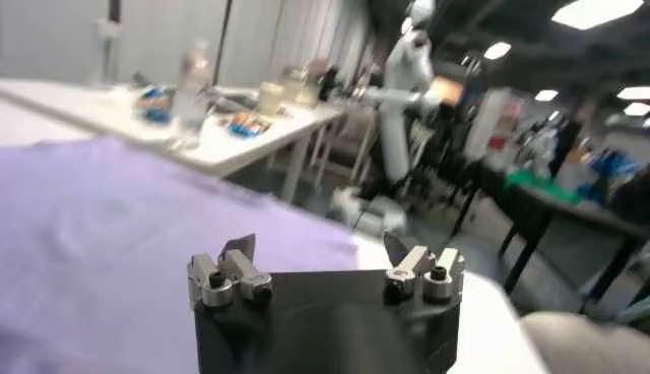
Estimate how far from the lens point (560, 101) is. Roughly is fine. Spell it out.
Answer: four hundred eighty-nine centimetres
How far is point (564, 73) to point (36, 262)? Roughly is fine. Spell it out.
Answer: five hundred ninety-eight centimetres
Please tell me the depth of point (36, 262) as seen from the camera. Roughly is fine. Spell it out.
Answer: twenty-eight centimetres
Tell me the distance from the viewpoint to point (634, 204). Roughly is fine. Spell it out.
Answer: two hundred two centimetres
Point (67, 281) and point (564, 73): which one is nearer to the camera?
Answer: point (67, 281)
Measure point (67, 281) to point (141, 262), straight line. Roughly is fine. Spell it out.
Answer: six centimetres
